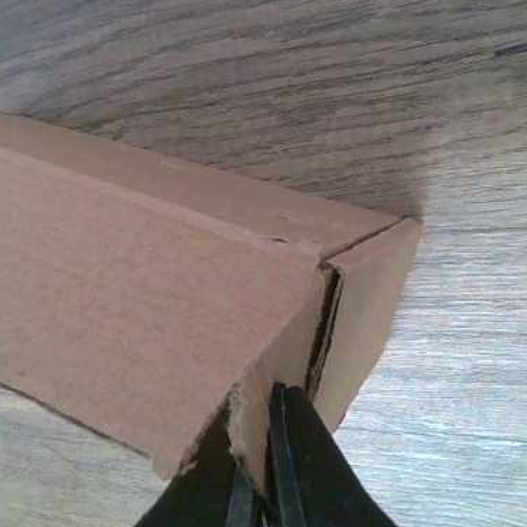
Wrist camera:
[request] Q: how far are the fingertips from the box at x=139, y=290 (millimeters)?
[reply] 31
